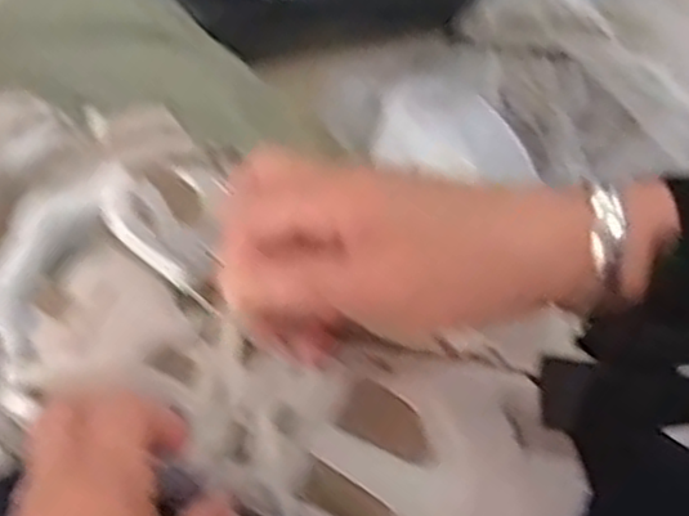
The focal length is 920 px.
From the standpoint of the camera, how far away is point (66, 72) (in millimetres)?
713

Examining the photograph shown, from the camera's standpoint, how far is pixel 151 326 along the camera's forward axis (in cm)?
37.0

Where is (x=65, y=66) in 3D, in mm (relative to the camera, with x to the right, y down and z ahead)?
(-216, -148, 712)

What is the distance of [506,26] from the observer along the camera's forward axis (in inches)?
38.11

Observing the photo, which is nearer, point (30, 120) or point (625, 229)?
point (625, 229)

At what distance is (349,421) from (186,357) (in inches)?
2.81

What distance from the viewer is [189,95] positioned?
72.7 cm

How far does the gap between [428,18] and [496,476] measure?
70.9cm

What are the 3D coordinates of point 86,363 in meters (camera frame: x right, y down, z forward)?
(-0.103, 0.042, 0.361)

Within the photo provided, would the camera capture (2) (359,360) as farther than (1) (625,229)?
Yes

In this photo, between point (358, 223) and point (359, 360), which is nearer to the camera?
point (358, 223)

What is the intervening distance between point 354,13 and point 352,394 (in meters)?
0.67

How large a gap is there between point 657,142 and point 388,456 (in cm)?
64.8

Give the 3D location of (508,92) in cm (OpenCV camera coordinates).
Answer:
(15.9, -16.2, 93.8)

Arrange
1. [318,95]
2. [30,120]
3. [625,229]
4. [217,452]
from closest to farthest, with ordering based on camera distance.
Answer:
[625,229]
[217,452]
[30,120]
[318,95]

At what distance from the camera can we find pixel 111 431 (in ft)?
1.05

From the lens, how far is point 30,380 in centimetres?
36.9

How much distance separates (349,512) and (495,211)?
0.13 meters

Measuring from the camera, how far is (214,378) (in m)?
0.37

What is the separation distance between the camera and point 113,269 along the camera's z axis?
377 millimetres

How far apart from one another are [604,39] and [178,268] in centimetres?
68.5

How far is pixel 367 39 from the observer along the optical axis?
3.205 ft

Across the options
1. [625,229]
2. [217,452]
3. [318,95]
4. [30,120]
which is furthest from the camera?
[318,95]
